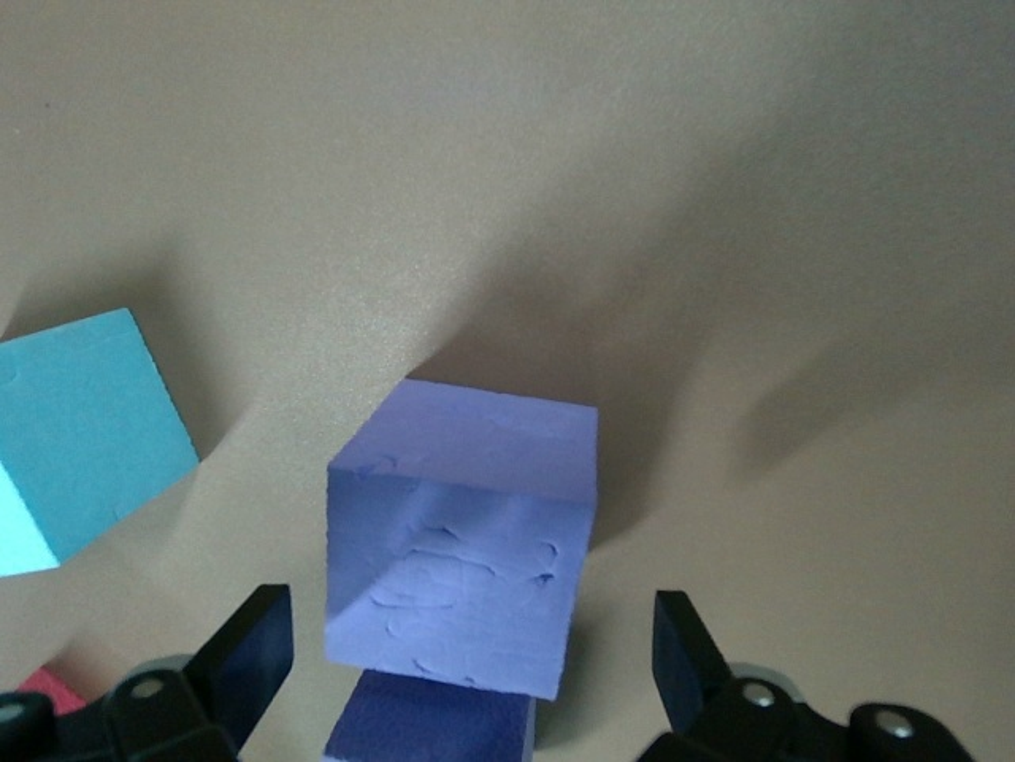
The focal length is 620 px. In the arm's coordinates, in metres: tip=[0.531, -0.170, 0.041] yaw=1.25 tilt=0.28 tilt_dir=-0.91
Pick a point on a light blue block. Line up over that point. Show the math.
Light blue block: pixel (92, 435)
Going straight down, the gripper lands at: (473, 620)
Offset right in the image: about -0.116 m
Offset up in the image: about 0.042 m
Image right, in the arm's axes = (cos(yaw), sin(yaw)) = (cos(1.25), sin(1.25)) = (0.315, 0.949)
Image up, in the arm's axes = (-sin(yaw), cos(yaw)) = (-0.949, 0.315)
Move = offset right * image right + offset up * image up = -0.116 * (0.315, 0.949) + 0.042 * (-0.949, 0.315) = (-0.076, -0.097) m
New position = tip + move = (0.531, -0.170) + (-0.076, -0.097) = (0.455, -0.267) m
Length of the move = sqrt((-0.076)^2 + (-0.097)^2) = 0.123 m
Lined up before the move (within 0.02 m)? 0.123 >= 0.02, so no
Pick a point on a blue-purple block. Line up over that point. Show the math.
Blue-purple block: pixel (400, 718)
Going straight down, the gripper lands at: (473, 620)
Offset right in the image: about -0.027 m
Offset up in the image: about -0.047 m
Image right, in the arm's axes = (cos(yaw), sin(yaw)) = (cos(1.25), sin(1.25)) = (0.315, 0.949)
Image up, in the arm's axes = (-sin(yaw), cos(yaw)) = (-0.949, 0.315)
Move = offset right * image right + offset up * image up = -0.027 * (0.315, 0.949) + (-0.047) * (-0.949, 0.315) = (0.036, -0.040) m
New position = tip + move = (0.531, -0.170) + (0.036, -0.040) = (0.567, -0.210) m
Length of the move = sqrt(0.036^2 + (-0.040)^2) = 0.054 m
Lined up before the move (within 0.02 m)? 0.054 >= 0.02, so no
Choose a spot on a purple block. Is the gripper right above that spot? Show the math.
Purple block: pixel (463, 488)
Going straight down, the gripper lands at: (473, 620)
Offset right in the image: about 0.002 m
Offset up in the image: about 0.046 m
Image right, in the arm's axes = (cos(yaw), sin(yaw)) = (cos(1.25), sin(1.25)) = (0.315, 0.949)
Image up, in the arm's axes = (-sin(yaw), cos(yaw)) = (-0.949, 0.315)
Move = offset right * image right + offset up * image up = 0.002 * (0.315, 0.949) + 0.046 * (-0.949, 0.315) = (-0.043, 0.016) m
New position = tip + move = (0.531, -0.170) + (-0.043, 0.016) = (0.488, -0.154) m
Length of the move = sqrt((-0.043)^2 + 0.016^2) = 0.046 m
Lined up (within 0.02 m)? 0.046 >= 0.02, so no
